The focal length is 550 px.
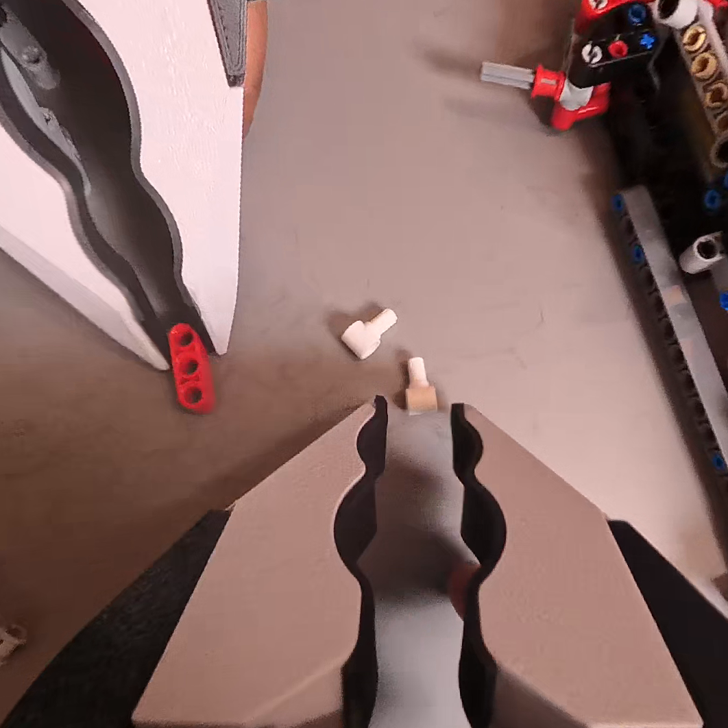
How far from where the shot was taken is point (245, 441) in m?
0.157

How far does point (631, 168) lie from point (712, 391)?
7.0 centimetres

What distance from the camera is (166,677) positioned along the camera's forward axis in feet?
0.215

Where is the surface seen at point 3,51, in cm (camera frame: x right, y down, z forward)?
(-9.9, -8.4, 18.5)

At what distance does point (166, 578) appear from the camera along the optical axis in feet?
0.267

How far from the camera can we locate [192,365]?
6.28 inches

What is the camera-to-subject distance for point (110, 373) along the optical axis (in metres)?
0.164

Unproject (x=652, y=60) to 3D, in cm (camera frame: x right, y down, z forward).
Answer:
(8.1, -8.1, 16.2)

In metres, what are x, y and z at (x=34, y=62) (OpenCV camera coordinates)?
(-0.091, -0.081, 0.185)

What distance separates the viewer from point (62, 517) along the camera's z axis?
0.153 m

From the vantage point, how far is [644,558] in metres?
0.078

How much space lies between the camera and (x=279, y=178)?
0.179 metres

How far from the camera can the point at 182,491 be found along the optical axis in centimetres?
15.4

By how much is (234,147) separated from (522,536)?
10.1 centimetres
